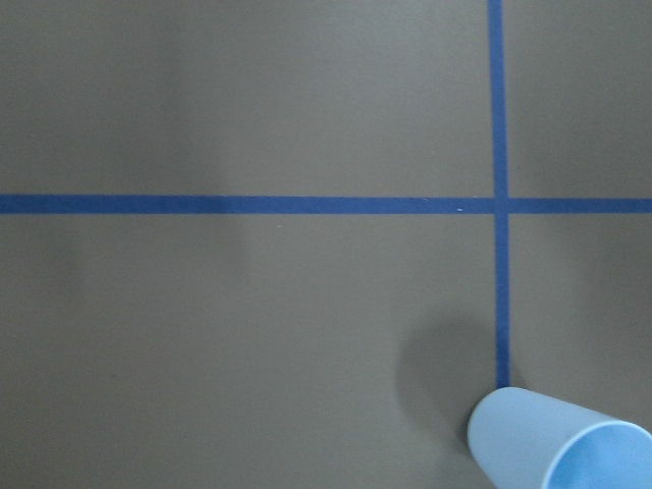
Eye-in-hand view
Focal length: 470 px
distance between the surface at (63, 148) and the cup @ (555, 443) - 11.4 inches
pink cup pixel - pink cup not found
the surface at (196, 136) distance from lens - 10.2 inches
